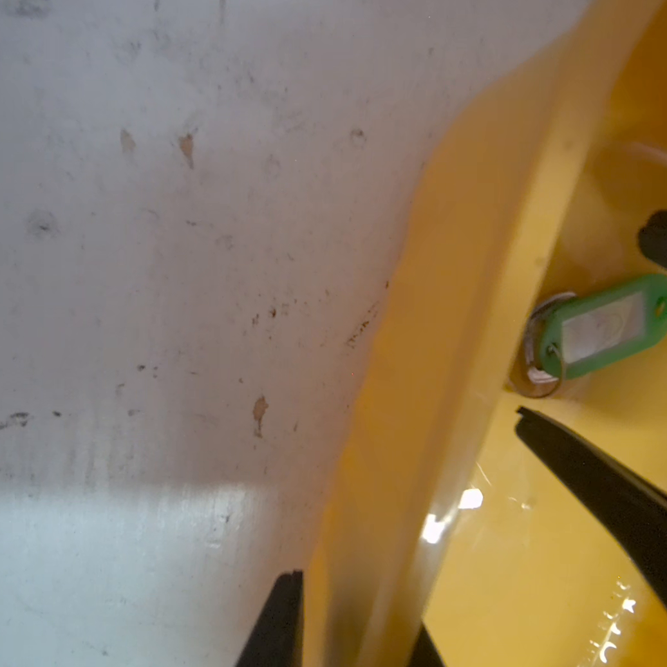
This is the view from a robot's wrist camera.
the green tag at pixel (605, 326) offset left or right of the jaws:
3.0 inches right
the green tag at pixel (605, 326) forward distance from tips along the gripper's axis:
2.0 inches
